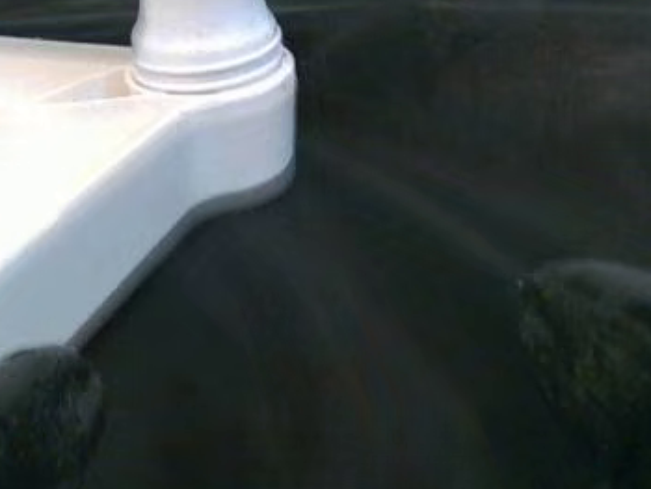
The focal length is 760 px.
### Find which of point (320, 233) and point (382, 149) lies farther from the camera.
Point (382, 149)

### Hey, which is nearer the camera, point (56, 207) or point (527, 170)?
Point (56, 207)

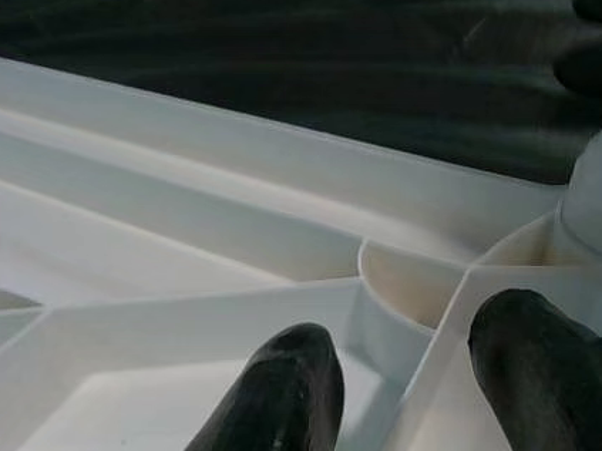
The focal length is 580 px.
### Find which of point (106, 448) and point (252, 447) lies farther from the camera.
Point (106, 448)

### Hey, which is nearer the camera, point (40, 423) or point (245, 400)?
Point (245, 400)

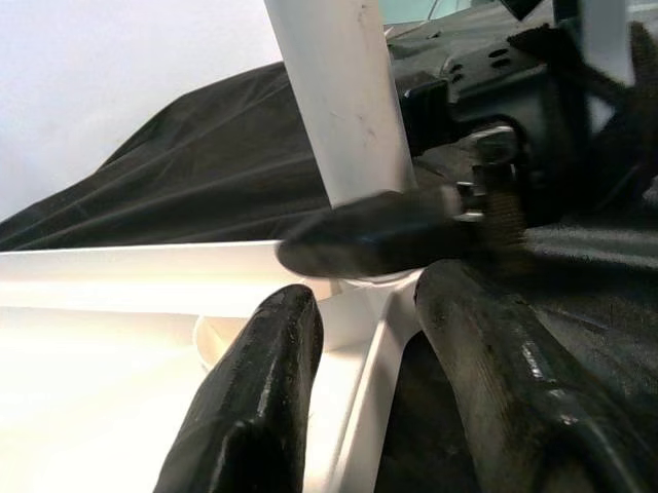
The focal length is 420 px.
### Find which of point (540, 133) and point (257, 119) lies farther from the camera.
Point (257, 119)

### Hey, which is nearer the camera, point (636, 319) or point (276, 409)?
Point (276, 409)

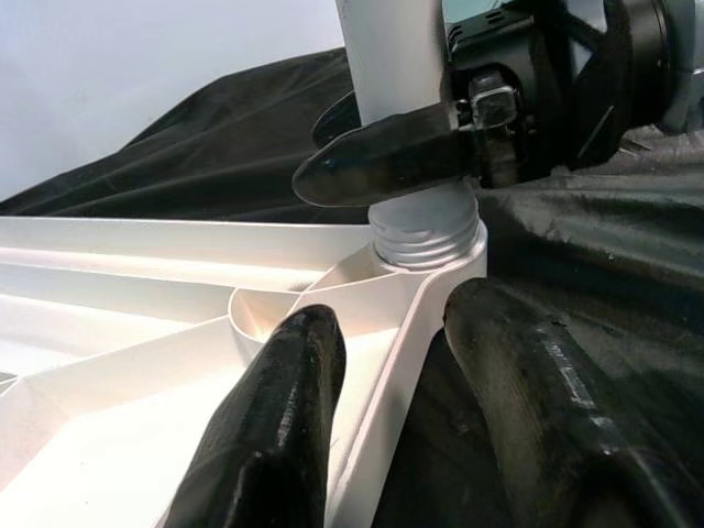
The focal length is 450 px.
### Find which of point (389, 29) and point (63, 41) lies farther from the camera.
Point (63, 41)

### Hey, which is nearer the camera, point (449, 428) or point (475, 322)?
Point (475, 322)

